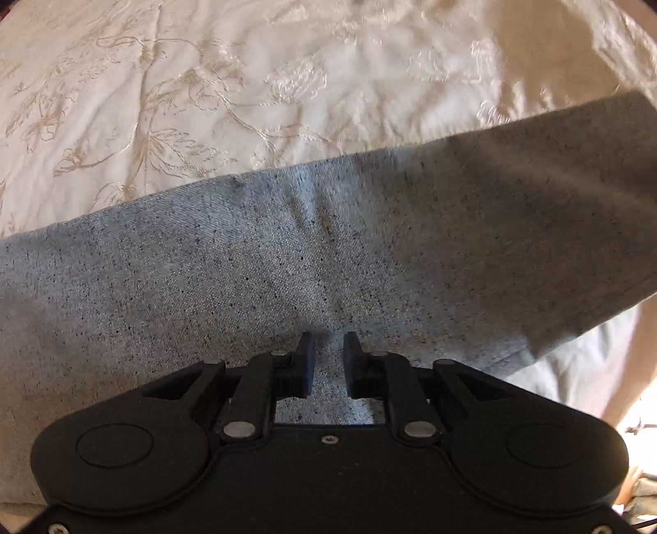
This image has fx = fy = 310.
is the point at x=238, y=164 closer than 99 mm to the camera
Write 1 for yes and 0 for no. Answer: 0
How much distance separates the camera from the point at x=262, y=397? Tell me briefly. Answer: The z-distance from the camera to the point at x=262, y=397 is 73 mm.
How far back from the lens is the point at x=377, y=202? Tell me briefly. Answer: The camera sees the point at x=377, y=202 at a depth of 191 mm.
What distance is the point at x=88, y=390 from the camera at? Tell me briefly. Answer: Relative to the camera, the point at x=88, y=390 sits at a depth of 140 mm.
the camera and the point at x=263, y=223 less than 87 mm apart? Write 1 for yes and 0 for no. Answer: 0
